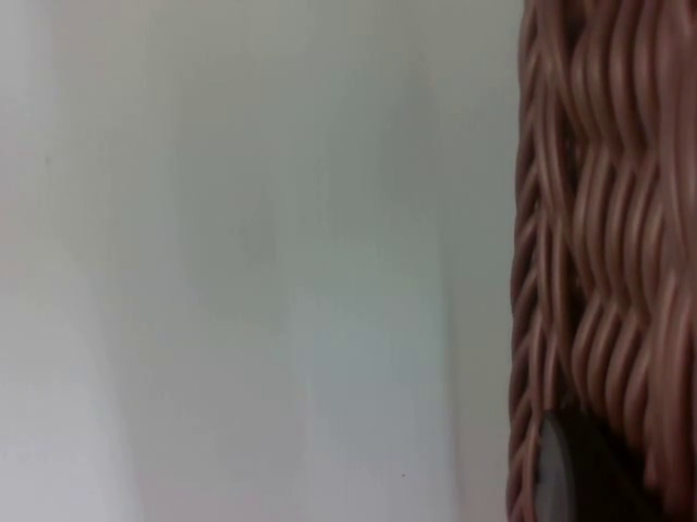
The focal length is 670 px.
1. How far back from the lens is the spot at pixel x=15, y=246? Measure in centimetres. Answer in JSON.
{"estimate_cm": 17}
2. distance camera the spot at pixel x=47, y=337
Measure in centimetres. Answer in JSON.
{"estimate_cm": 17}
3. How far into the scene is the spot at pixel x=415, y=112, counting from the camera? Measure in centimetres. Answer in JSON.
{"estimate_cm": 21}
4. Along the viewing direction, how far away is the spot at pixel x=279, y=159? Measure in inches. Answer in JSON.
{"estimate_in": 8}
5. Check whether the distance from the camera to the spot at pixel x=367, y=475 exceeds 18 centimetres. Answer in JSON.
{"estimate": true}
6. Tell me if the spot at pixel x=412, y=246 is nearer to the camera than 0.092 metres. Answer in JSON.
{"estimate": false}
